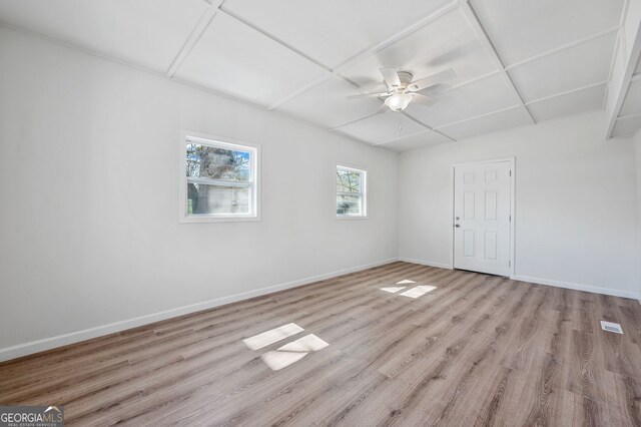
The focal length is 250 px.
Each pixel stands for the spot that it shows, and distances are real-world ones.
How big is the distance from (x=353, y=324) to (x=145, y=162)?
113 inches

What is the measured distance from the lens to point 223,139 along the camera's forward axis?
3.33 metres

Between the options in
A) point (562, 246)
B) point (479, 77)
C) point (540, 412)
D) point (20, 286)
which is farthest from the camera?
point (562, 246)

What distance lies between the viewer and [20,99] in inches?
85.5

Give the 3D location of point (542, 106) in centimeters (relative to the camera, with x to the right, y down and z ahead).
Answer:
(319, -153, 367)

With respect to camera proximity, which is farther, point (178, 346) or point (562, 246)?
point (562, 246)

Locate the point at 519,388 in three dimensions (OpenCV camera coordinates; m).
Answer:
(1.41, 1.24, 1.80)

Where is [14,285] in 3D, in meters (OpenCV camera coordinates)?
(-2.58, 0.60, 2.15)

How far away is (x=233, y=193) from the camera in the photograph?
11.6 feet

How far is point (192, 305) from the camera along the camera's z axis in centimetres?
309

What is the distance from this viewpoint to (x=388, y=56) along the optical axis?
247 cm

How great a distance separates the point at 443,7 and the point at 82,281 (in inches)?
154

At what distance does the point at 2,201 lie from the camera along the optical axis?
2.09m

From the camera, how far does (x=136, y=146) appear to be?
2.71 meters

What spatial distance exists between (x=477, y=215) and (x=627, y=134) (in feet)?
7.36

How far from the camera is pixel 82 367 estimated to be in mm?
2039

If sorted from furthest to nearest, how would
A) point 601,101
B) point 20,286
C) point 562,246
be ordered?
point 562,246, point 601,101, point 20,286

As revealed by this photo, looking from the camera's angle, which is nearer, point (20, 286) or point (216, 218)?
point (20, 286)

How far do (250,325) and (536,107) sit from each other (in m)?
4.86

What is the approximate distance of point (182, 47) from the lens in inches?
94.6

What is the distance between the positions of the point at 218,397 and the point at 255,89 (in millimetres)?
3144

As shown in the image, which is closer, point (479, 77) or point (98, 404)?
point (98, 404)

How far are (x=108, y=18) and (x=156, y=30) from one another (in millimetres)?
331
